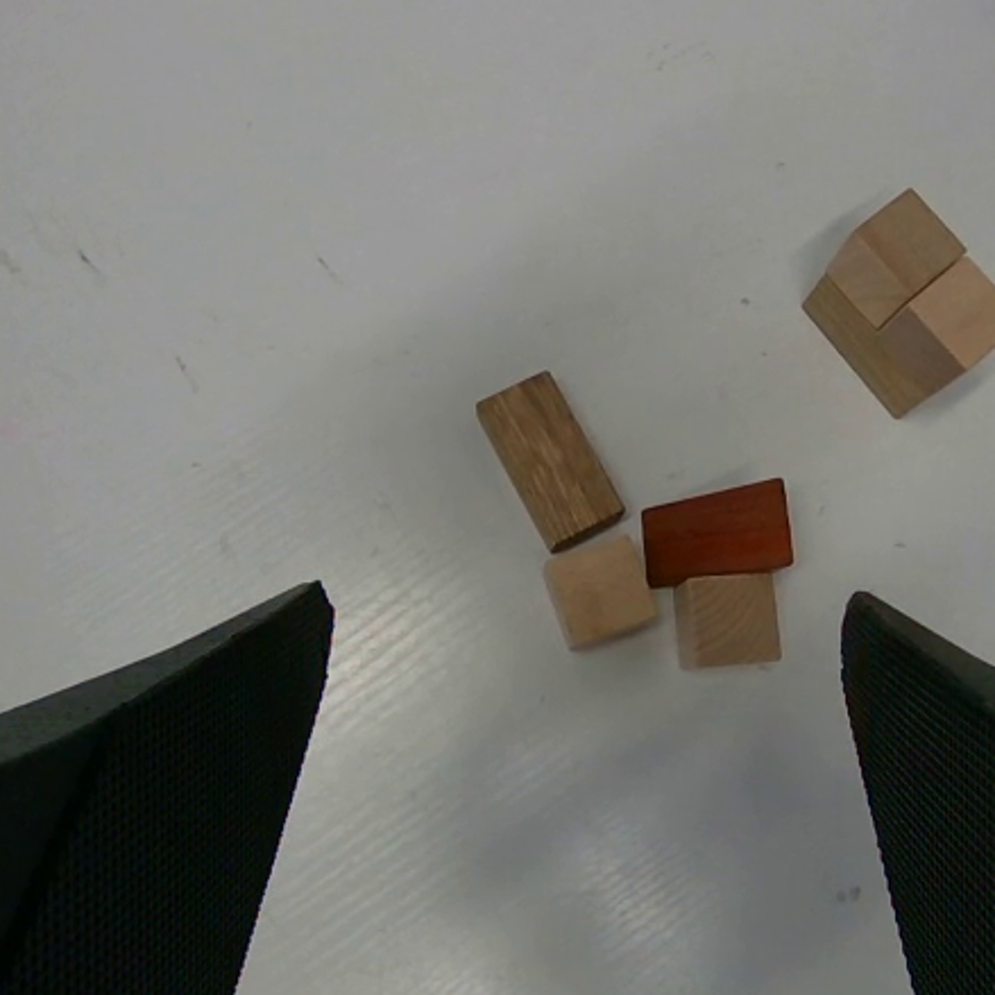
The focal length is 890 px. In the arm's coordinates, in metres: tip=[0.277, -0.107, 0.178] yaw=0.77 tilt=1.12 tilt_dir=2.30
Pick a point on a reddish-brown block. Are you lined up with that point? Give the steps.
Reddish-brown block: pixel (721, 533)
Going straight down, the gripper lands at: (558, 664)
Error right in the picture ~ 0.054 m
Error up in the picture ~ 0.043 m
Picture right, in the arm's axes = (cos(yaw), sin(yaw)) = (cos(0.77), sin(0.77)) = (0.718, 0.696)
Picture up, in the arm's axes = (-sin(yaw), cos(yaw)) = (-0.696, 0.718)
Move = error right * picture right + error up * picture up = 0.054 * (0.718, 0.696) + 0.043 * (-0.696, 0.718) = (0.009, 0.068) m
Target = tip + move = (0.277, -0.107) + (0.009, 0.068) = (0.286, -0.039) m
Length of the move = sqrt(0.009**2 + 0.068**2) = 0.069 m
Lined up (within 0.02 m)? 0.069 >= 0.02, so no
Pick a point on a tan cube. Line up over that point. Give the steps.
Tan cube: pixel (601, 594)
Going straight down, the gripper lands at: (558, 664)
Error right in the picture ~ 0.013 m
Error up in the picture ~ 0.021 m
Picture right, in the arm's axes = (cos(yaw), sin(yaw)) = (cos(0.77), sin(0.77)) = (0.718, 0.696)
Picture up, in the arm's axes = (-sin(yaw), cos(yaw)) = (-0.696, 0.718)
Move = error right * picture right + error up * picture up = 0.013 * (0.718, 0.696) + 0.021 * (-0.696, 0.718) = (-0.005, 0.024) m
Target = tip + move = (0.277, -0.107) + (-0.005, 0.024) = (0.272, -0.083) m
Length of the move = sqrt((-0.005)**2 + 0.024**2) = 0.025 m
Already lined up (within 0.02 m)? 0.025 >= 0.02, so no
